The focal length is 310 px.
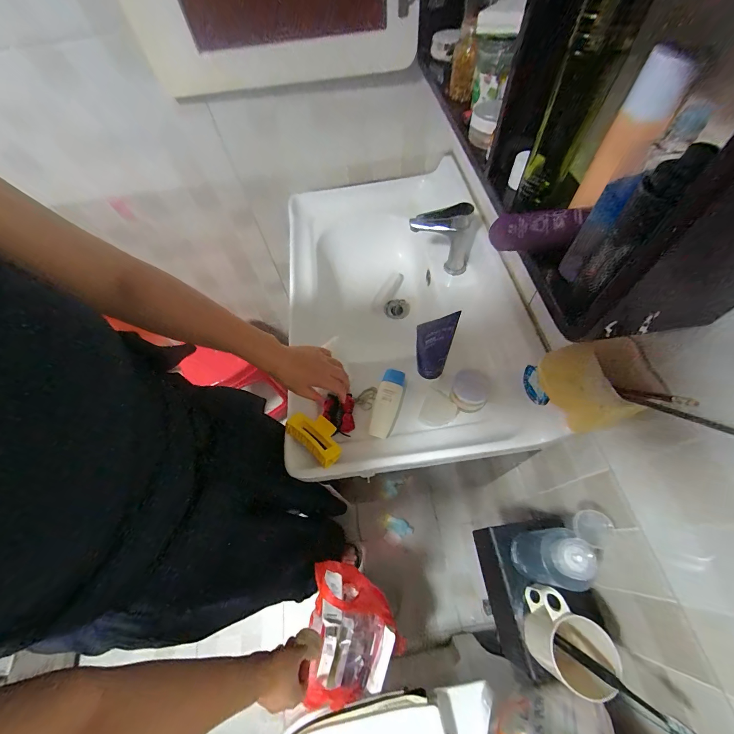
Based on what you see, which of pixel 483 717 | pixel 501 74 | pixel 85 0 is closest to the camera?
pixel 501 74

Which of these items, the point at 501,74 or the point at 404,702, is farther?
the point at 404,702

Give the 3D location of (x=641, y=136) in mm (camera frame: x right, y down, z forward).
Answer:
(266, -223, 302)

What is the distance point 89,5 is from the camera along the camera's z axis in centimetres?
57.3

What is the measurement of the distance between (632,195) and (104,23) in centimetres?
94.2

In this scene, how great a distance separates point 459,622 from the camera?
1004 mm

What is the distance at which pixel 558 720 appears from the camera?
0.39 metres

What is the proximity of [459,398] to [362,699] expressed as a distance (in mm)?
699

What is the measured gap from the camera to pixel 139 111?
70.8 centimetres

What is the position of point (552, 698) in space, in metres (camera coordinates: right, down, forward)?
(0.251, 0.449, 0.423)

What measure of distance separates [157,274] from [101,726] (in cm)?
43.2

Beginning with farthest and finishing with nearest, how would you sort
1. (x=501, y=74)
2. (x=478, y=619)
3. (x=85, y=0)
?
1. (x=478, y=619)
2. (x=85, y=0)
3. (x=501, y=74)

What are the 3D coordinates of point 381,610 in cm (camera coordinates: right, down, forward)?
(3.6, 59.8, 76.4)

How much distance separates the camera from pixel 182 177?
82.8 cm

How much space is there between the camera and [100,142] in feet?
2.48

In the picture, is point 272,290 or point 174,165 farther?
point 272,290

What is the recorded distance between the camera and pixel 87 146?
0.76m

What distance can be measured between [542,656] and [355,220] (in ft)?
3.15

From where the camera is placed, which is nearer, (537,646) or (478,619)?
(537,646)

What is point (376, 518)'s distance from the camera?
1173mm

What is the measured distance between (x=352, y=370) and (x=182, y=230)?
0.74 metres

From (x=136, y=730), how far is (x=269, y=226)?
1.05 m

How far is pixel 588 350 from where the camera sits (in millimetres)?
358
